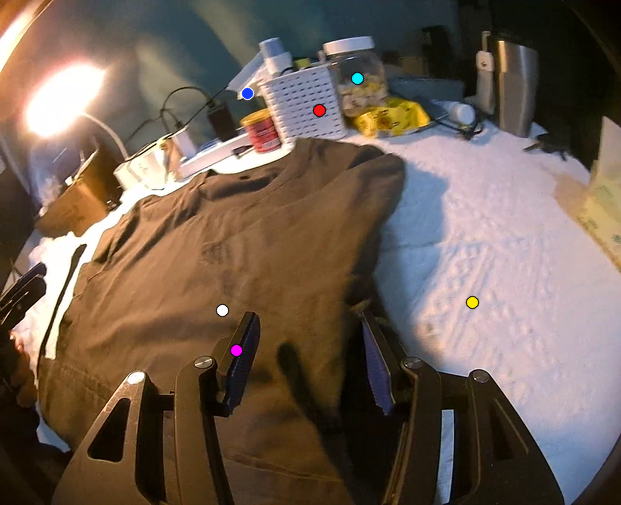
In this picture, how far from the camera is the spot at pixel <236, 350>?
85 millimetres.

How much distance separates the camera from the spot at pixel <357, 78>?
248 millimetres.

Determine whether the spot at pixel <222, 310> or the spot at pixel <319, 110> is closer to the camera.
The spot at pixel <222, 310>.

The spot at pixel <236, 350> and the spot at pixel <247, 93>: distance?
415 millimetres.

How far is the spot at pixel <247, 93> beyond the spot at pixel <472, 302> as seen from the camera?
213 millimetres.

